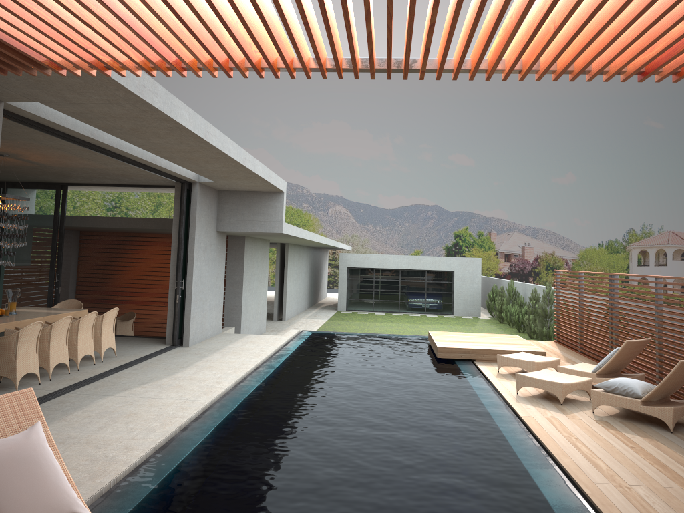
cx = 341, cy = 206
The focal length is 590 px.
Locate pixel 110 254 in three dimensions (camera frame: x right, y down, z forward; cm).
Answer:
(-647, 132, 1651)

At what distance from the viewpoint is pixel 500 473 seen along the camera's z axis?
522cm

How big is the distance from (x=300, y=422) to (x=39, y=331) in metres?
3.87

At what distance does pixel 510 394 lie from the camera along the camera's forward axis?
8.36 m

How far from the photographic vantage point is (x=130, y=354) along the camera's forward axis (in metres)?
10.4

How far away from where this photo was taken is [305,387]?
27.5 ft

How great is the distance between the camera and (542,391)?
8.61m

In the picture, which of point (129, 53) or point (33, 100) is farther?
point (33, 100)

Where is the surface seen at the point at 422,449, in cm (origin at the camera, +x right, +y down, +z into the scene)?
(79, 239, 581)

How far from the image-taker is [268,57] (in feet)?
12.3

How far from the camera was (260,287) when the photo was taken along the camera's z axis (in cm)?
1806

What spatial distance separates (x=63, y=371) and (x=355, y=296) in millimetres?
20484

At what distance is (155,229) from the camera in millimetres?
13471

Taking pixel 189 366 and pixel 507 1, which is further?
pixel 189 366

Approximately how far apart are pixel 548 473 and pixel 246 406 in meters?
3.60

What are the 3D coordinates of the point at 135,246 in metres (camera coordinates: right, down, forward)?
(-5.75, 1.11, 16.47)

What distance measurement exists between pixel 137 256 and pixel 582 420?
12.7 m

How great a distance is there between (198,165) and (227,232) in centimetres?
417

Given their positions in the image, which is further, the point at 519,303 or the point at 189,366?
the point at 519,303

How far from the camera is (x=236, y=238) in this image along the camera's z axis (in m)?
15.9

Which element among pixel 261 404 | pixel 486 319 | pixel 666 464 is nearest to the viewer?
pixel 666 464

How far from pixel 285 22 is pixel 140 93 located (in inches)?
112

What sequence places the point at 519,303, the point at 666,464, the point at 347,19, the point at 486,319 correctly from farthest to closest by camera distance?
1. the point at 486,319
2. the point at 519,303
3. the point at 666,464
4. the point at 347,19
